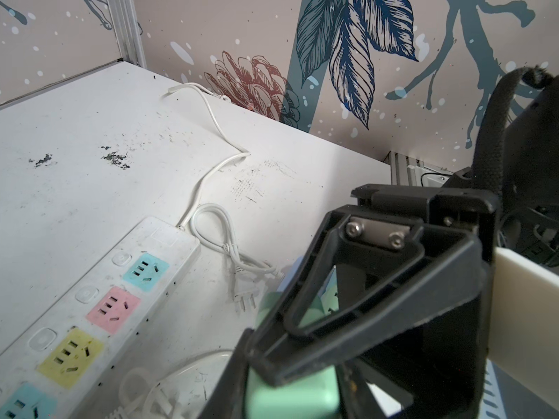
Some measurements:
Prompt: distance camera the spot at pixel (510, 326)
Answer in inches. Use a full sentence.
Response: The range from the camera to the spot at pixel (510, 326) is 3.7 inches.

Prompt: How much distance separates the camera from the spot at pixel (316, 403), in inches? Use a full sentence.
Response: The camera's distance to the spot at pixel (316, 403) comes out to 2.4 inches.

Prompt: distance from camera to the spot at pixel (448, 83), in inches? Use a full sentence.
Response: Looking through the camera, the spot at pixel (448, 83) is about 18.0 inches away.

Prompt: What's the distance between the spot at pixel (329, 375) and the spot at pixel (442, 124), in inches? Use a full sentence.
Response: The distance of the spot at pixel (329, 375) from the spot at pixel (442, 124) is about 24.2 inches.

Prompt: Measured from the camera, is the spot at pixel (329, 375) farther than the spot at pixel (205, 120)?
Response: no

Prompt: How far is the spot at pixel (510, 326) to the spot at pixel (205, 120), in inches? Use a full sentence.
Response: Between the spot at pixel (510, 326) and the spot at pixel (205, 120), the distance is 21.4 inches.

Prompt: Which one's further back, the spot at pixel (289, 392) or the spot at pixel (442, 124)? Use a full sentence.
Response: Comparing how far the spot at pixel (289, 392) and the spot at pixel (442, 124) are from the camera, the farther is the spot at pixel (442, 124).

